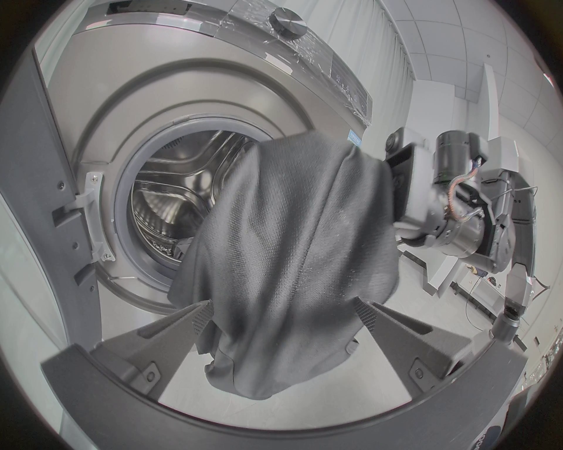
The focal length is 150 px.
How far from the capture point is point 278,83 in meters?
0.17

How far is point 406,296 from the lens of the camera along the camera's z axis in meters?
0.99

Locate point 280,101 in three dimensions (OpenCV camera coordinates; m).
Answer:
(-0.002, -0.185, 0.191)

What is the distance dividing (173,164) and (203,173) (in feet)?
0.31

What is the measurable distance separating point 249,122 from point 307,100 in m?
0.11

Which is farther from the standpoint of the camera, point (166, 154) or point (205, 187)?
point (205, 187)

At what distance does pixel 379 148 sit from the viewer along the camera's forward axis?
4.760 ft

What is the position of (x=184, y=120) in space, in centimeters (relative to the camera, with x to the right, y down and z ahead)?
(-11.4, -12.2, 13.9)

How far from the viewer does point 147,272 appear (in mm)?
194

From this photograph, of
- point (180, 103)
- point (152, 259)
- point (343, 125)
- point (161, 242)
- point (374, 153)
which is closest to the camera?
point (180, 103)

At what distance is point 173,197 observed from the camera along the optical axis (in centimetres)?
42.7

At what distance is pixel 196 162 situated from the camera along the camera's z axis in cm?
40.0

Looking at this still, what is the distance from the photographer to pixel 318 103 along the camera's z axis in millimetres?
216

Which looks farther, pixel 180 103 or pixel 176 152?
pixel 176 152

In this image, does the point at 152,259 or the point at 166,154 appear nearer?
the point at 152,259

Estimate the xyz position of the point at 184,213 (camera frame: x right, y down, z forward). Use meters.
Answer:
(-0.344, -0.037, 0.483)

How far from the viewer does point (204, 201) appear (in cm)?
47.3

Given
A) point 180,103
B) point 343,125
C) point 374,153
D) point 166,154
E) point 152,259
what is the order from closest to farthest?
point 180,103 < point 152,259 < point 343,125 < point 166,154 < point 374,153

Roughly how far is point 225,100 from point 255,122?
5.1cm

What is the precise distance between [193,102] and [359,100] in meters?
0.33

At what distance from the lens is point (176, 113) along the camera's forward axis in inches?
5.18

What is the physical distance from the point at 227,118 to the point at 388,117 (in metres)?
2.06

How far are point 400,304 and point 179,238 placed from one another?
57.01 inches
